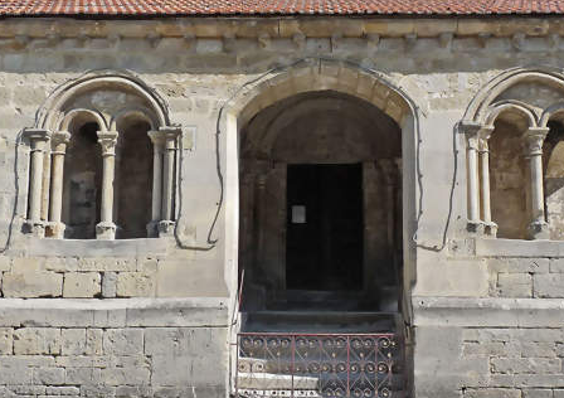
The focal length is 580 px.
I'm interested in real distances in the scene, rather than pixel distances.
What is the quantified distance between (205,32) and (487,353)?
5194mm

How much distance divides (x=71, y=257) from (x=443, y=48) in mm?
5307

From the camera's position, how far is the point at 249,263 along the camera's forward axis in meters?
9.72

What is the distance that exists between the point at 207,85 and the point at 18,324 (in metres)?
3.67

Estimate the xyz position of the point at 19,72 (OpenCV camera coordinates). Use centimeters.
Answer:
(-333, -161, 765)

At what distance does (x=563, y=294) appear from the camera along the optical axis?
6670mm

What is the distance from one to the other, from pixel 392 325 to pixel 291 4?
472cm

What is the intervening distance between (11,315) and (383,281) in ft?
18.1

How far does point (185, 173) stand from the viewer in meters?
7.32

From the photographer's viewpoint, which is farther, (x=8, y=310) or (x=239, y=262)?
(x=239, y=262)

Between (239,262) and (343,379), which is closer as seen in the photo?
(343,379)

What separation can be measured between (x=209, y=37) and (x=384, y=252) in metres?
4.63

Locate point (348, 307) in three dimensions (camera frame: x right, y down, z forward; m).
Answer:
(1.11, 1.82, 9.61)

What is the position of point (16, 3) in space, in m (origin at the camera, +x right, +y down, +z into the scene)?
(-3.56, -2.64, 8.12)

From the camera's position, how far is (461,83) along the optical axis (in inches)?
283

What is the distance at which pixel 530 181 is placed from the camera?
7.29 metres

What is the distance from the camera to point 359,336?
6983 millimetres

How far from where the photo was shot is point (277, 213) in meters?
10.2

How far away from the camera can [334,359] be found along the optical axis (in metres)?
7.46

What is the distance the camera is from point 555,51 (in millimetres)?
7122

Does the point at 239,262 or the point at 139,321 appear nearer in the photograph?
the point at 139,321
